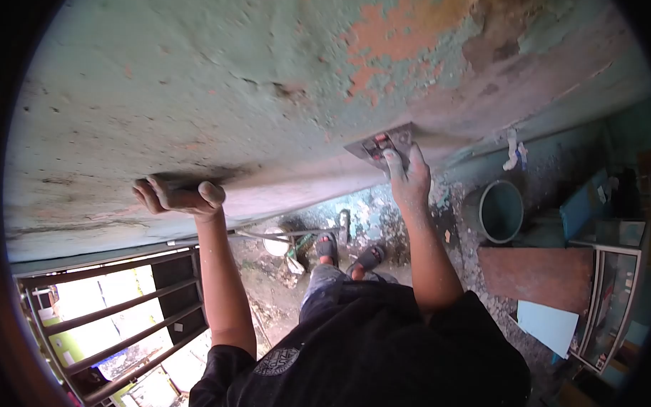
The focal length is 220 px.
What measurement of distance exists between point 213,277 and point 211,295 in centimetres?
3.8

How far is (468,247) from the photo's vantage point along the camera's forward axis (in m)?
1.263

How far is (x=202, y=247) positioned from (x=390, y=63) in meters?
0.359

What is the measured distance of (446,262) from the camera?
1.102 feet

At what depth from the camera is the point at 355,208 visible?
1.413 metres

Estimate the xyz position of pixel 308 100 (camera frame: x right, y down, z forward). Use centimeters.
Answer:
(-1.4, -7.7, 15.1)

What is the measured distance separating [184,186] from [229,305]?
211 mm

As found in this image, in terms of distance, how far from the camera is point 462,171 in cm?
127.0

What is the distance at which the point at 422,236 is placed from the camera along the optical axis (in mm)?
330

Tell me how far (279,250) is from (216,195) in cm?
121.0

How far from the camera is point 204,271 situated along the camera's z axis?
325mm

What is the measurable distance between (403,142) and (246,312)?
392 mm

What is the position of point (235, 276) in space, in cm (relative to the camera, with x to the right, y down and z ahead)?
(-15.6, 12.5, 34.0)

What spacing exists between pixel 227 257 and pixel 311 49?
12.87 inches

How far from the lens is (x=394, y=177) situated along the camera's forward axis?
315 millimetres

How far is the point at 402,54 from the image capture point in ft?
0.361

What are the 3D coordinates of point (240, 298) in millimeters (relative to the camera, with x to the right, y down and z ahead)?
(-152, 168, 342)

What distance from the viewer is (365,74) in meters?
0.130
